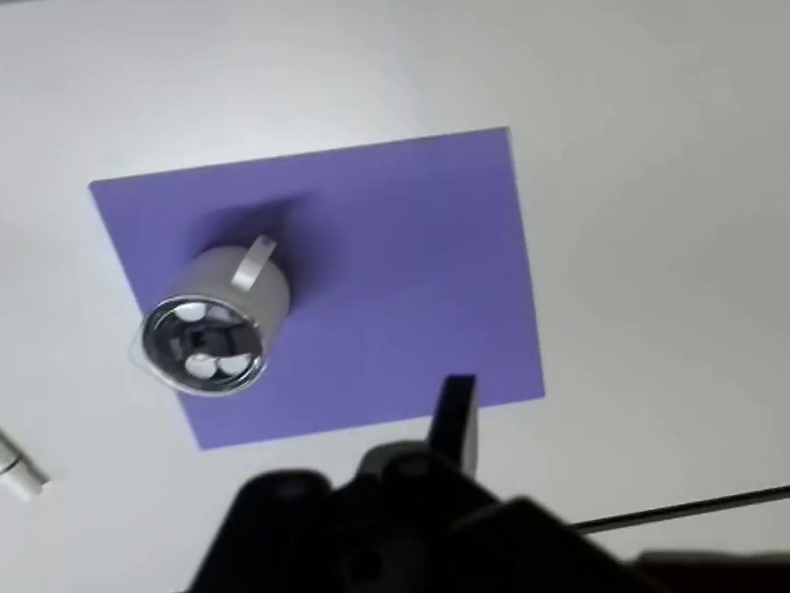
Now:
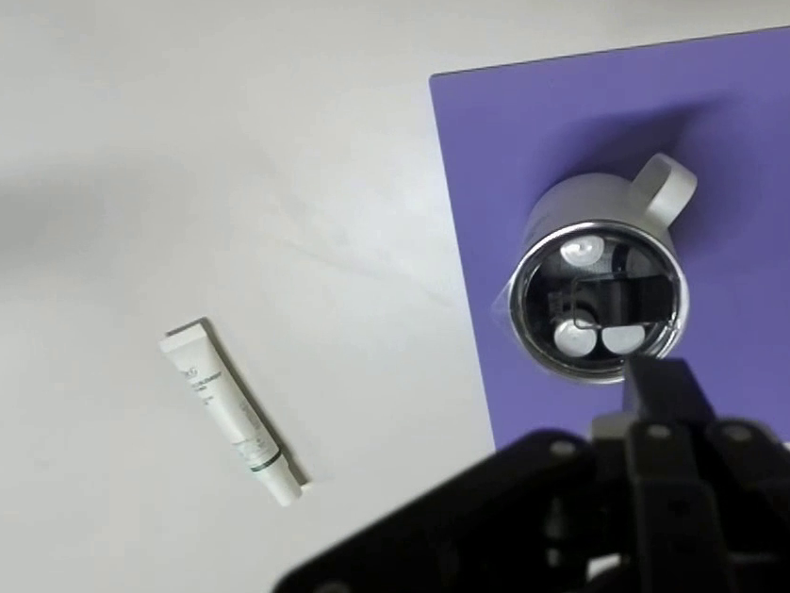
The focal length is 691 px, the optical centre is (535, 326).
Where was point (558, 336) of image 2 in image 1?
[188, 365]
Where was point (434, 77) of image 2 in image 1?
[92, 184]
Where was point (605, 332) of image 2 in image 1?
[221, 361]
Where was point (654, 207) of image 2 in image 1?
[236, 280]
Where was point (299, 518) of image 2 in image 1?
[44, 510]
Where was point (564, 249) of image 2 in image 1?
[176, 311]
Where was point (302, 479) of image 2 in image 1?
[41, 479]
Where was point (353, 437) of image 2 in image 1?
[79, 443]
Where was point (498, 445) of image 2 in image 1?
[196, 438]
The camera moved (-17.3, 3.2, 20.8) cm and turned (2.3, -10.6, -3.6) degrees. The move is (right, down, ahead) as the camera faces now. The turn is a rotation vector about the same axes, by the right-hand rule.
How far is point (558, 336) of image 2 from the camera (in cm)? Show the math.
In image 1: (188, 365)
Lens distortion: small
Corrected for the turn = (188, 365) rotated by (-2.3, 10.6, 3.6) degrees = (333, 373)
Parallax in x = 333 − 558 = -225 px
Pixels from centre = 333 − 535 = -202 px
Depth = (focal length × move right − pixels from centre × move ahead) ÷ parallax = (691 × (-17.3) − (-202) × 20.8) ÷ (-225) = (-11954.3 − (-4201.6)) ÷ (-225) = -7752.7 ÷ (-225) = 34.5 cm
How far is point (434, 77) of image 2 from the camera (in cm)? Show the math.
In image 1: (92, 184)
Lens distortion: small
Corrected for the turn = (92, 184) rotated by (-2.3, 10.6, 3.6) degrees = (265, 203)
Parallax in x = 265 − 434 = -169 px
Pixels from centre = 265 − 535 = -270 px
Depth = (focal length × move right − pixels from centre × move ahead) ÷ parallax = (691 × (-17.3) − (-270) × 20.8) ÷ (-169) = (-11954.3 − (-5616)) ÷ (-169) = -6338.3 ÷ (-169) = 37.5 cm
